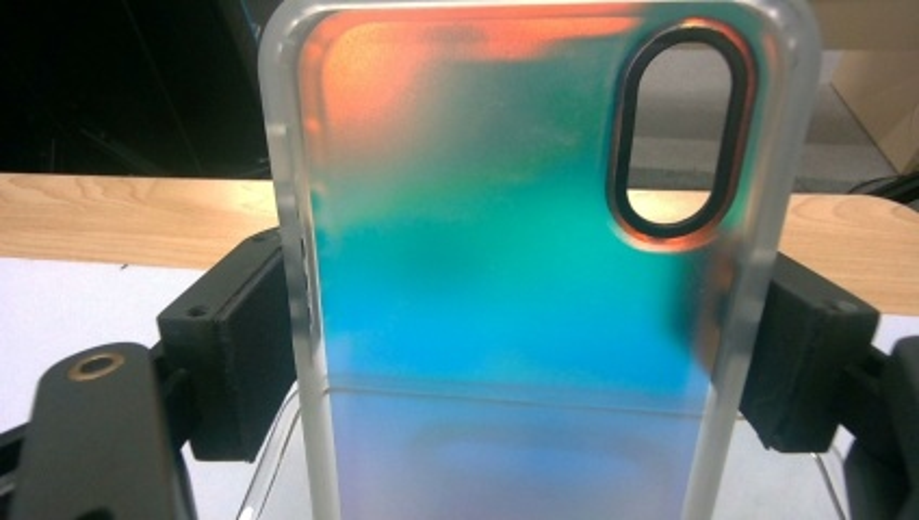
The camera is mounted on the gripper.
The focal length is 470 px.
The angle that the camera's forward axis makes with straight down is 45°.
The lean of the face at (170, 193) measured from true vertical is 90°.
